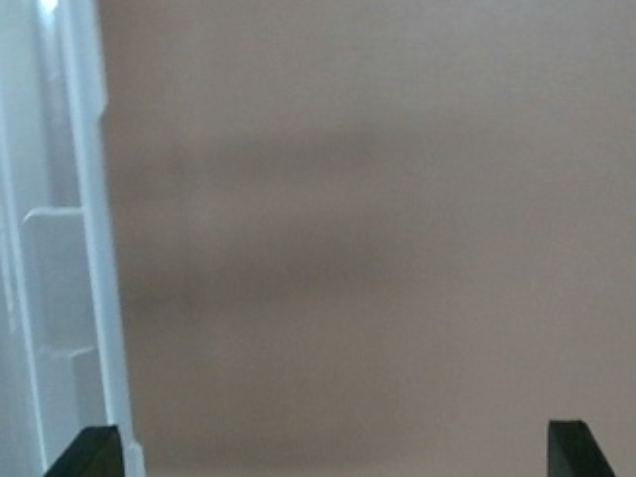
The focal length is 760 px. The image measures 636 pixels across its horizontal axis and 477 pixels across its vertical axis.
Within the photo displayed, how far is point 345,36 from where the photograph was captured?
56.0 centimetres

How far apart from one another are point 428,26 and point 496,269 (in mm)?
198

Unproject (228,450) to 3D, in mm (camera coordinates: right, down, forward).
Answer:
(-73, 176, 658)

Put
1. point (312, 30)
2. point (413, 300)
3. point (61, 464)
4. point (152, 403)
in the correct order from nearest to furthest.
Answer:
1. point (61, 464)
2. point (312, 30)
3. point (413, 300)
4. point (152, 403)

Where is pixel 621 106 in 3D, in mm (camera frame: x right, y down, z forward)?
(231, -100, 550)

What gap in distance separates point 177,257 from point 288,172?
0.375 feet

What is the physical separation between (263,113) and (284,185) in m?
0.059

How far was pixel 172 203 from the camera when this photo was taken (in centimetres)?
60.8

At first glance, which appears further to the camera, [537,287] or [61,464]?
[537,287]

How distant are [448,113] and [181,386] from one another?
1.025 feet

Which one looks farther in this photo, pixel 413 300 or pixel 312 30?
pixel 413 300

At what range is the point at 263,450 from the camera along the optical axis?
0.654 m

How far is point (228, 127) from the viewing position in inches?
23.12

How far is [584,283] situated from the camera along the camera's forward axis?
23.17 inches

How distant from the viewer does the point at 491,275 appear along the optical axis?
0.595 meters

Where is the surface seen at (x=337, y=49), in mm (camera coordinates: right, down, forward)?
(15, -143, 563)

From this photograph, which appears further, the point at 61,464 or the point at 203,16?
the point at 203,16

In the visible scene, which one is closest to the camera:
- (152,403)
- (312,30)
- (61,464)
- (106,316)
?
(61,464)

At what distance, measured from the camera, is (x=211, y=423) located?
0.653 m

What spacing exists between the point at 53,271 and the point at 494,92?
33.3 cm

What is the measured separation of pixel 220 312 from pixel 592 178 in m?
0.314

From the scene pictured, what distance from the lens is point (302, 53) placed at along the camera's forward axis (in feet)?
1.858

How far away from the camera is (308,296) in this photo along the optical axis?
24.25 inches
